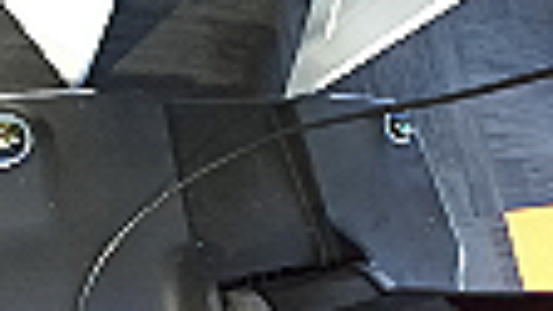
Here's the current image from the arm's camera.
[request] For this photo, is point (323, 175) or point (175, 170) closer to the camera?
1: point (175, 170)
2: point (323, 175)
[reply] 1: point (175, 170)
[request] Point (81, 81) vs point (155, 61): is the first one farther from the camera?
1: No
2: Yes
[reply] 1: No
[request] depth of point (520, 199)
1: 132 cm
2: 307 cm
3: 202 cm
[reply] 1: 132 cm
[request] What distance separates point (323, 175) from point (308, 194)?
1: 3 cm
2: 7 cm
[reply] 1: 3 cm
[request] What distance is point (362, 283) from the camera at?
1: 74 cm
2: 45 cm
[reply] 2: 45 cm
